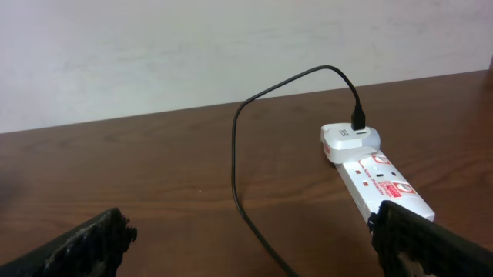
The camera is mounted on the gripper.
(1) In a left-right flipped copy of this picture, which side would the charger located at x=235, y=162 be on relative to the socket located at x=385, y=181, left or right?
Solution: right
(2) Turn the picture upside down. Is the socket located at x=385, y=181 now to the left or right of the charger located at x=235, y=162?
Solution: left
